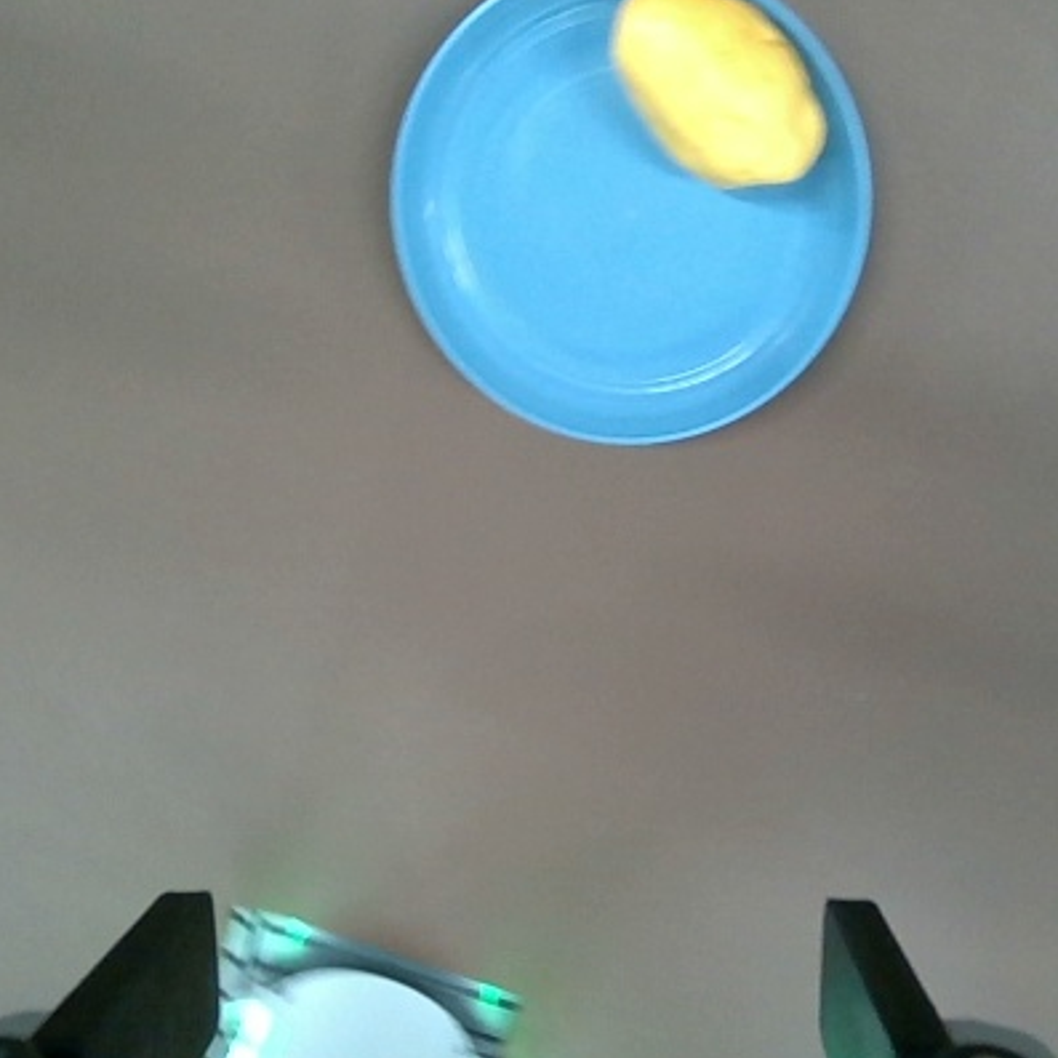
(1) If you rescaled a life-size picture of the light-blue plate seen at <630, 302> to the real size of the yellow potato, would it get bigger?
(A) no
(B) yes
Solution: A
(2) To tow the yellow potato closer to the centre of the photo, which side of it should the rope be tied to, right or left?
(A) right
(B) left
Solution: B
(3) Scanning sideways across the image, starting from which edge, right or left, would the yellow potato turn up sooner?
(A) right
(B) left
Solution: A
